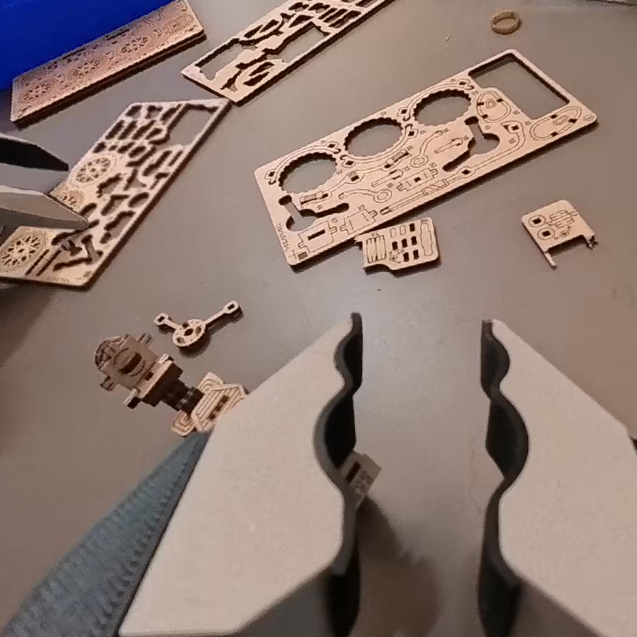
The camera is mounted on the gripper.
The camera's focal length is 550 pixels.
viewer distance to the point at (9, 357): 31 cm
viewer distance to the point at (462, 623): 15 cm
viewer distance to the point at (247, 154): 36 cm
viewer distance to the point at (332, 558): 7 cm
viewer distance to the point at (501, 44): 33 cm
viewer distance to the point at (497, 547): 7 cm
